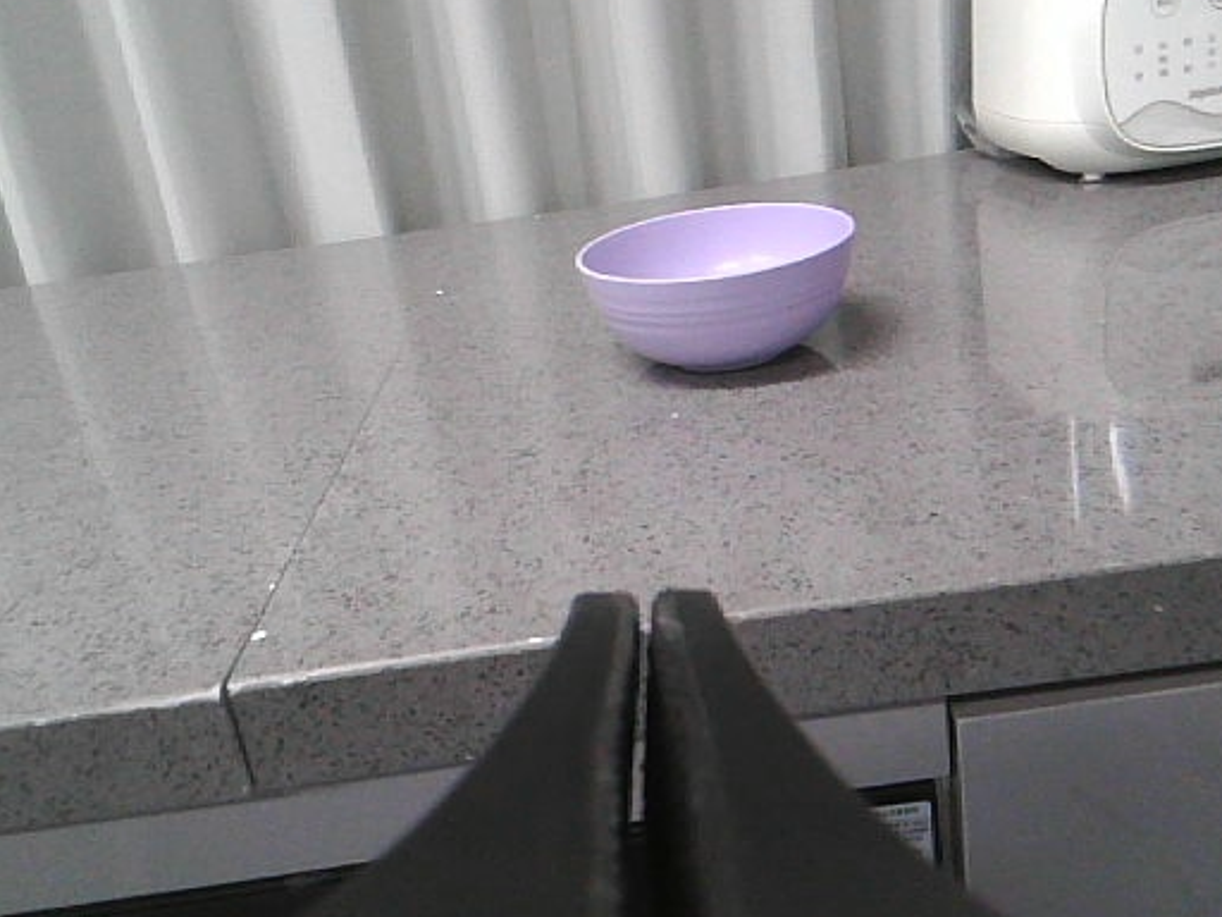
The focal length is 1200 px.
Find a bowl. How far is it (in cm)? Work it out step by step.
Position in the image: (707, 290)
Edge pixels: (595, 304), (846, 273)
Span in pixels = √((846 − 595)² + (304 − 273)²) = 253 px
Real span ≈ 11.6 cm
Depth = focal length × real span ÷ span in pixels = 1200 × 11.6 ÷ 253 = 55.0 cm
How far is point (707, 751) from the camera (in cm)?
8.8
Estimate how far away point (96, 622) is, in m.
0.428
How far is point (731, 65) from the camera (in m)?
0.988
